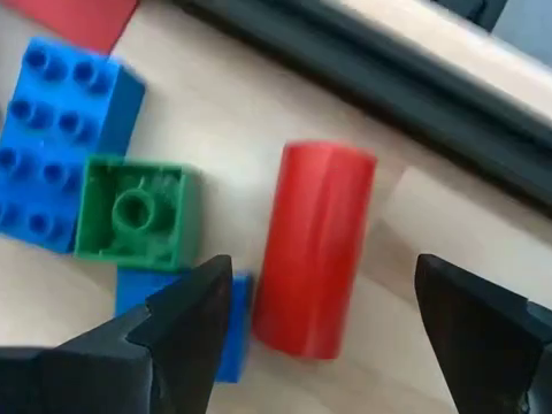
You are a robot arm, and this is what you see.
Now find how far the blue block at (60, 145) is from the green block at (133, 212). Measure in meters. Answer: They're about 0.032 m apart.
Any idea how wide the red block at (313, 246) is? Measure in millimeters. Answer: I'd estimate 28 mm.
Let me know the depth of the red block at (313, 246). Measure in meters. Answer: That's 0.108 m.
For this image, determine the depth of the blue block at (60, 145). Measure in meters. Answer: The camera is 0.116 m from the blue block at (60, 145).
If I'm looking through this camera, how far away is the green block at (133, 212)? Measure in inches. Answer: It's roughly 4.5 in from the lens.
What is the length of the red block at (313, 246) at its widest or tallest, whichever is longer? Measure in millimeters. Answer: 63 mm end to end.
